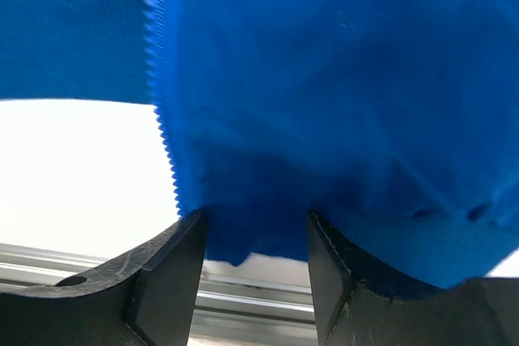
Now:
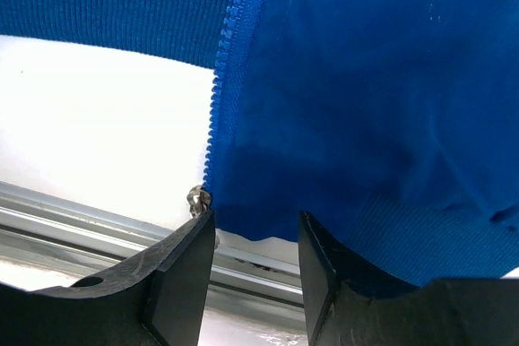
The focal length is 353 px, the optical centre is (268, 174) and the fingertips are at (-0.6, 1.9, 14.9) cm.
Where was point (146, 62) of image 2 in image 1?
[83, 107]
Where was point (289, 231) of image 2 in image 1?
[273, 247]
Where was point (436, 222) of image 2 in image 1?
[412, 230]
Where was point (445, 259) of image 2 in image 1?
[429, 265]
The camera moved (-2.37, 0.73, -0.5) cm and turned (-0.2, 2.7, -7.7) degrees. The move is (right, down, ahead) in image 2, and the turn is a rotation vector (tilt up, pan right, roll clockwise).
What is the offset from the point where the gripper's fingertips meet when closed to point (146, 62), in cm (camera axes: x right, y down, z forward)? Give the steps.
In image 1: (83, 107)
Lens distortion: small
Corrected for the turn = (83, 107) rotated by (0.2, -2.7, 7.7) degrees = (72, 78)
Disparity in x = 72 - 146 = -74 px
Pixels from centre = 72 - 268 = -196 px
Depth = (focal length * move right - pixels from centre * move ahead) / disparity = (353 * (-2.37) - (-196) * (-0.5)) / (-74) = (-836.61 - 98) / (-74) = -934.61 / (-74) = 12.6 cm
Right of the camera = (x - centre x) * depth / focal length = (146 - 268) * 12.6 / 353 = -4.4 cm
Down from the camera = (y - centre y) * depth / focal length = (62 - 174) * 12.6 / 353 = -4.0 cm
From the fingertips = (right, down, depth) - fingertips = (-4.4, -4.0, 12.6) - (-0.6, 1.9, 14.9) = (-3.8, -5.9, -2.3) cm
Between the fingers? no
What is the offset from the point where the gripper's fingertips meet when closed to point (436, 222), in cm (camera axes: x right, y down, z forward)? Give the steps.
In image 1: (412, 230)
Lens distortion: small
Corrected for the turn = (412, 230) rotated by (0.2, -2.7, 7.7) degrees = (384, 245)
Disparity in x = 384 - 436 = -52 px
Pixels from centre = 384 - 268 = 116 px
Depth = (focal length * move right - pixels from centre * move ahead) / disparity = (353 * (-2.37) - 116 * (-0.5)) / (-52) = (-836.61 - (-58)) / (-52) = -778.61 / (-52) = 15.0 cm
Right of the camera = (x - centre x) * depth / focal length = (436 - 268) * 15.0 / 353 = 7.1 cm
Down from the camera = (y - centre y) * depth / focal length = (222 - 174) * 15.0 / 353 = 2.0 cm
From the fingertips = (right, down, depth) - fingertips = (7.1, 2.0, 15.0) - (-0.6, 1.9, 14.9) = (7.7, 0.1, 0.1) cm
Between the fingers? no
